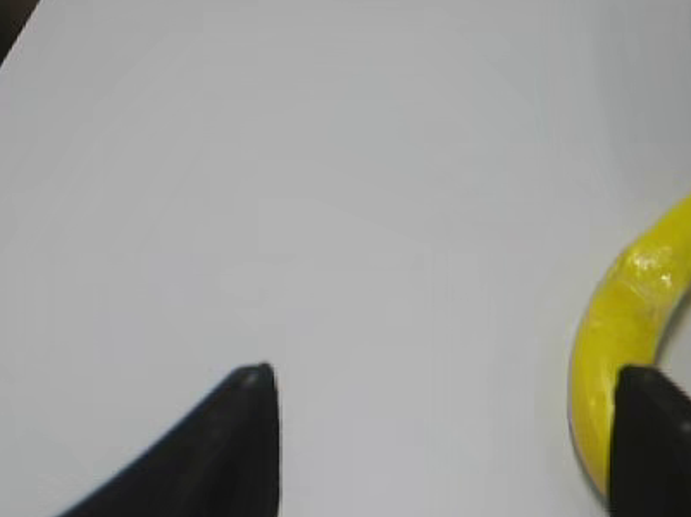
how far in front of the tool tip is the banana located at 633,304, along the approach 209 millimetres.
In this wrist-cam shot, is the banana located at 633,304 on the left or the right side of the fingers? Confirmed: right.
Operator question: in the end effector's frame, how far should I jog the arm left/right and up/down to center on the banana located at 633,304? Go 80 millimetres right and 88 millimetres down.
